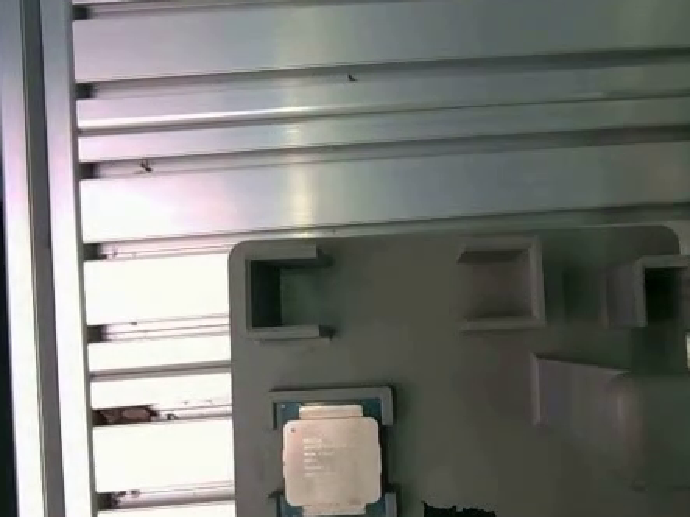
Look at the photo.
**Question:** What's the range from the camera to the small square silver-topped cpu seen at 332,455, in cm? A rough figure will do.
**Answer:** 27 centimeters

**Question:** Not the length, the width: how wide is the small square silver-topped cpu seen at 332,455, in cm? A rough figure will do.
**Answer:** 4 centimeters

